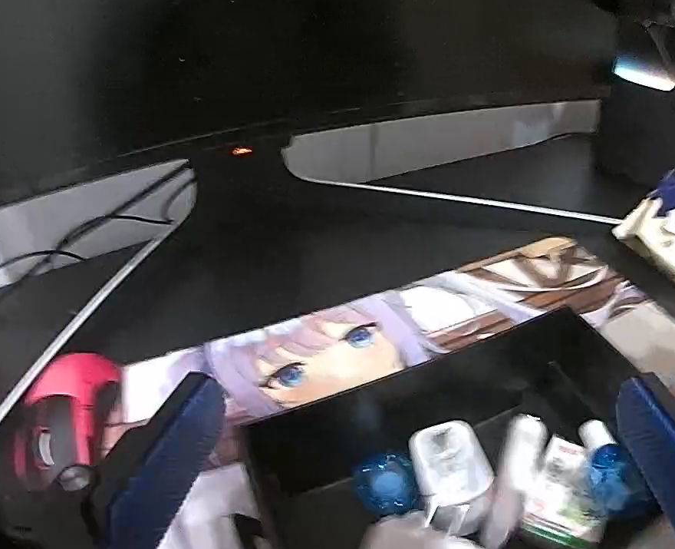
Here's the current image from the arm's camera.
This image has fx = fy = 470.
The camera is separated from the spot at (209, 264) by 408 mm.
The camera is separated from the spot at (90, 4) by 190 mm.
The range from the camera to the spot at (340, 171) is 501 mm.
The direct distance between the spot at (102, 381) and the spot at (77, 325) works out to 73 mm.
The camera is separated from the spot at (404, 439) by 232 mm.
In this photo, of the spot at (401, 510) and the spot at (102, 381), the one closer to the camera is the spot at (401, 510).
